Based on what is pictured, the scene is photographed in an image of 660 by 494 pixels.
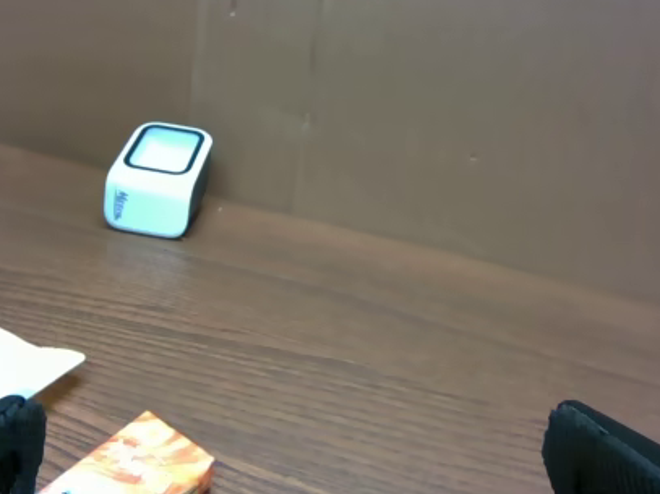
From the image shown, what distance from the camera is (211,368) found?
1.240ft

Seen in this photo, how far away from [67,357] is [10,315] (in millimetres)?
96

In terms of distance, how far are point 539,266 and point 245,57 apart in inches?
16.25

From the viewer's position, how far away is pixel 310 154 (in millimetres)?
624

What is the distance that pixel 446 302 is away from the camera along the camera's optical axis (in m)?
0.525

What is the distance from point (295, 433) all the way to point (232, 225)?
12.07 inches

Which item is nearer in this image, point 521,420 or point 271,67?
point 521,420

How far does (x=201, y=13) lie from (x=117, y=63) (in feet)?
0.437

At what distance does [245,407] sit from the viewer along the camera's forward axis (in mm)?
352

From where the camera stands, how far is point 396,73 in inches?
22.31

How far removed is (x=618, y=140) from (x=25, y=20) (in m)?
0.714

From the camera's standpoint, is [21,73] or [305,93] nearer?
[305,93]

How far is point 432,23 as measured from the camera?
21.23 inches

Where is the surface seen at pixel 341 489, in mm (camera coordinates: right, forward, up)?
(6, 308, -141)

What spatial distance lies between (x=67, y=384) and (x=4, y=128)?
54.1cm

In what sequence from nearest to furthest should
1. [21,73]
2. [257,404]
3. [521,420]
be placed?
[257,404], [521,420], [21,73]

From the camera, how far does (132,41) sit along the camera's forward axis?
2.027 ft

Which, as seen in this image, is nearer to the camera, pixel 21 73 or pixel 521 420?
pixel 521 420

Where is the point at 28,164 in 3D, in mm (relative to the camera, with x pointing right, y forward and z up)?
(-393, 657, 108)

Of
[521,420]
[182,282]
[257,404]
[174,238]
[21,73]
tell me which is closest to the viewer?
[257,404]

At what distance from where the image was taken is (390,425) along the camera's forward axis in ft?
1.187

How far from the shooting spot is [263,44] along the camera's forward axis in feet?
1.918

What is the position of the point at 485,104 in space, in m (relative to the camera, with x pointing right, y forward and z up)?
(0.163, 0.559, 0.150)
